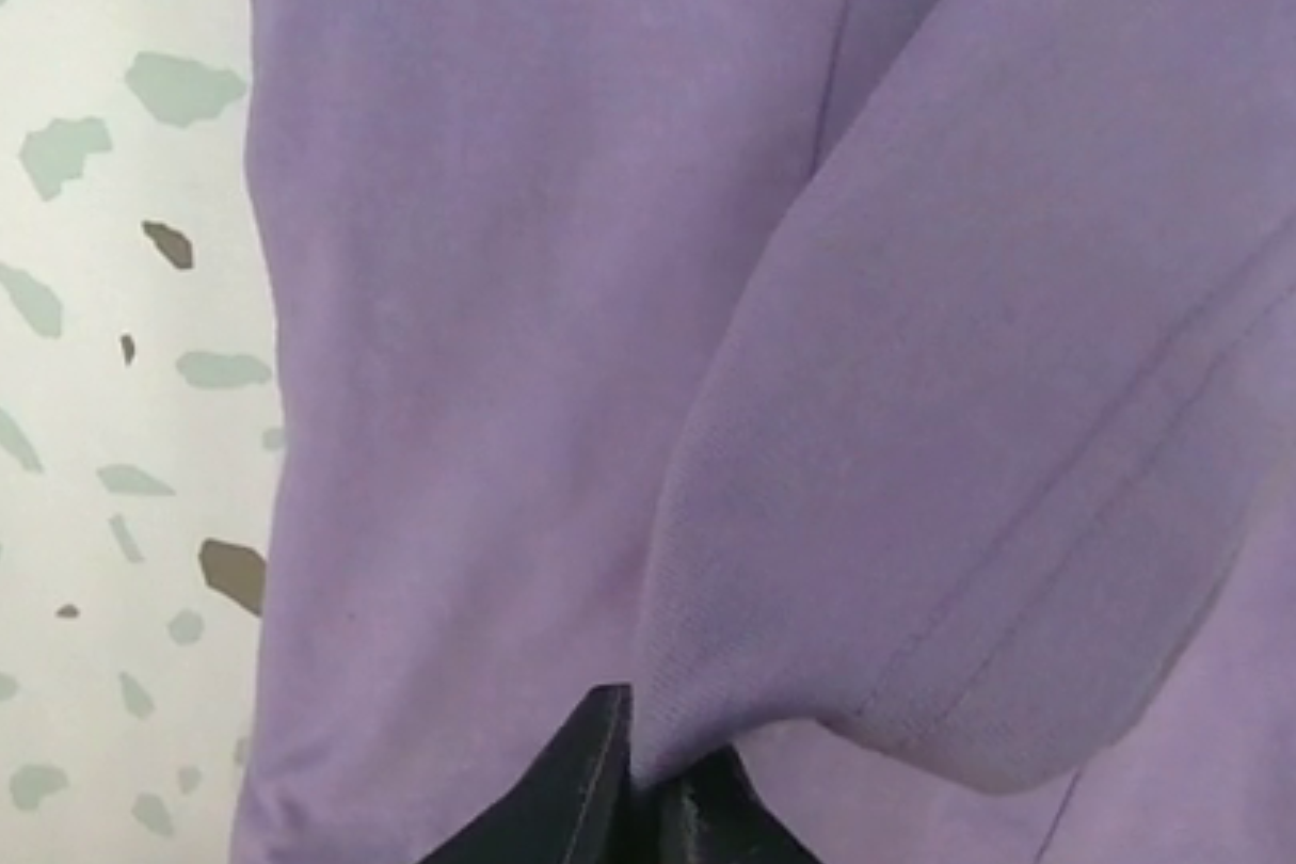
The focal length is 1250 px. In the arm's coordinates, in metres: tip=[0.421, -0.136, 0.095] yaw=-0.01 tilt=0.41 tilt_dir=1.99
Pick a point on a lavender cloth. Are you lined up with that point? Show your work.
Lavender cloth: at (1236, 328)
Spot straight below the gripper: (747, 452)
Error right in the picture ≈ 0.075 m
Error up in the picture ≈ 0.029 m
Picture right, in the arm's axes = (cos(yaw), sin(yaw)) = (cos(-0.01), sin(-0.01)) = (1.000, -0.010)
Picture up, in the arm's axes = (-sin(yaw), cos(yaw)) = (0.010, 1.000)
Move = error right × picture right + error up × picture up = 0.075 × (1.000, -0.010) + 0.029 × (0.010, 1.000) = (0.075, 0.028) m
New position = tip + move = (0.421, -0.136) + (0.075, 0.028) = (0.496, -0.108) m
Length of the move = √(0.075² + 0.028²) = 0.080 m
Lined up (within 0.02 m)? 0.080 ≥ 0.02, so no
